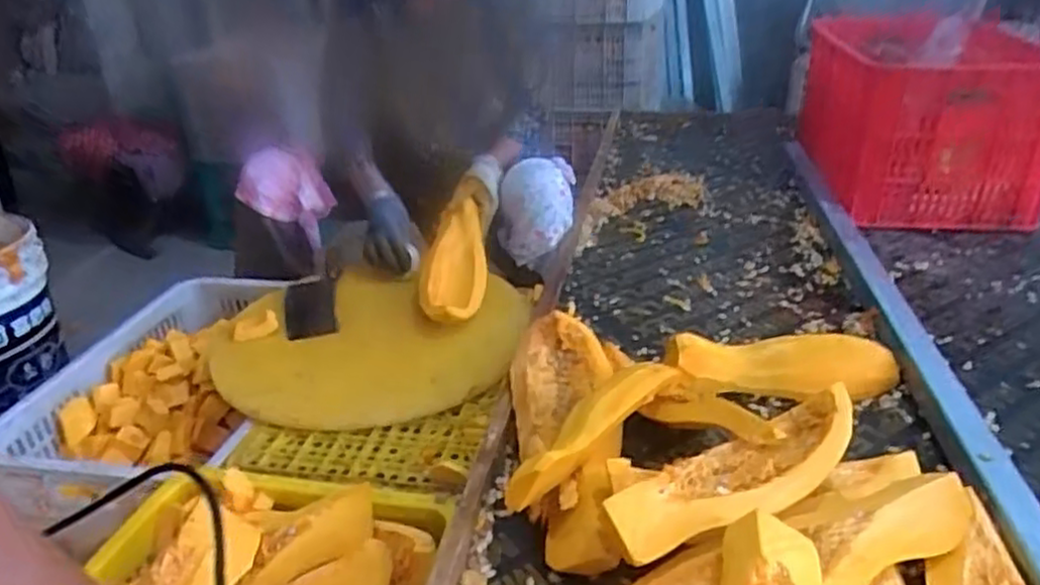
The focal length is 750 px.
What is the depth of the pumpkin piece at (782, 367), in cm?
96.3
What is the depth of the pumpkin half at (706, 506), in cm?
72.0
